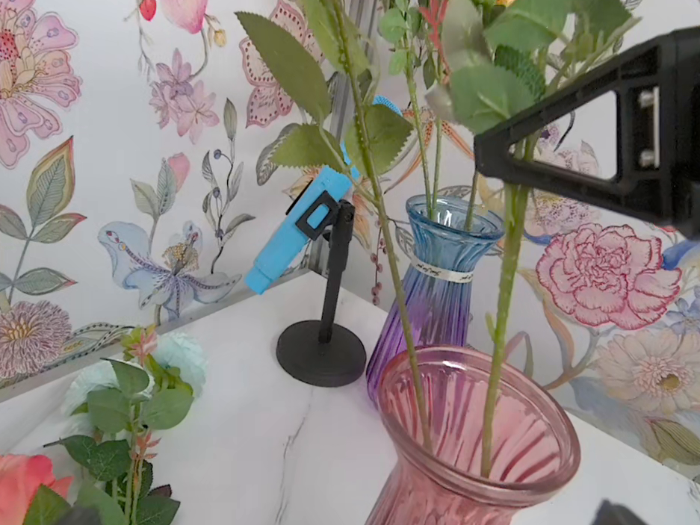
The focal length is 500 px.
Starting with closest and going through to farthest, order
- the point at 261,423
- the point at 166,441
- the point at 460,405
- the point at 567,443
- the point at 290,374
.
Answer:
the point at 567,443 < the point at 460,405 < the point at 166,441 < the point at 261,423 < the point at 290,374

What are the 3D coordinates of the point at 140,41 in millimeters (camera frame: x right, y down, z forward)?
(-208, -206, 495)

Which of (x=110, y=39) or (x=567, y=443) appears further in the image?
(x=110, y=39)

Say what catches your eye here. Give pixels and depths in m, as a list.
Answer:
- black stand (321, 352): 0.611 m
- blue gadget (298, 234): 0.514 m

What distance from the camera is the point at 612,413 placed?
2.190 feet

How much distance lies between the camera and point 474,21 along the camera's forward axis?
8.66 inches

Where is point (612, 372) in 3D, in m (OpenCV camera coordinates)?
(0.342, 0.133, 0.656)

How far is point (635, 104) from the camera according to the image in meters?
0.181

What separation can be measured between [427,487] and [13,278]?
0.442 meters

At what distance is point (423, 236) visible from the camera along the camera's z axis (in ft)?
1.576

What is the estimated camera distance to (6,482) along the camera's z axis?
1.012 ft

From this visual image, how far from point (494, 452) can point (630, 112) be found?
17.5cm

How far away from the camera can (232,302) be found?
2.428 ft

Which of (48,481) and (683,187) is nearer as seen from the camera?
(683,187)

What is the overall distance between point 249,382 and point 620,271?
46.7cm

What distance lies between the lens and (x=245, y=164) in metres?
0.673

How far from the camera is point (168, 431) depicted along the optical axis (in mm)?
480

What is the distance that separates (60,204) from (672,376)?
2.335 ft
